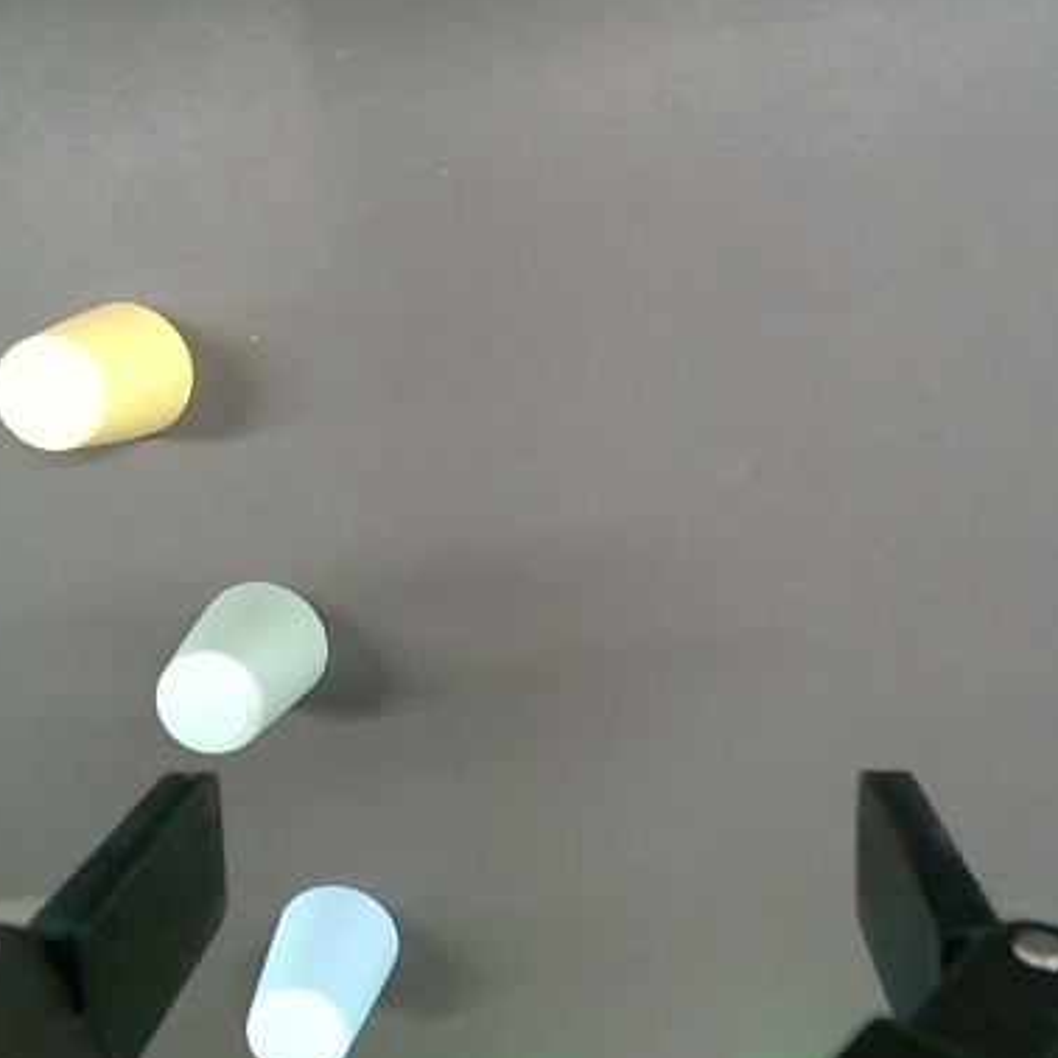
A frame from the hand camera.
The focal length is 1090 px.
The estimated depth of the yellow cup at pixel (93, 376) from the camera is 524 mm.
The span of the grey-green cup at pixel (242, 670) from edge to edge is 67 mm.
A ruler laid along the grey-green cup at pixel (242, 670) would read about 104 mm.
The light blue cup at pixel (323, 981) appears at a camera distance of 597 mm.
The distance from the camera to the grey-green cup at pixel (242, 670) is 548 mm.
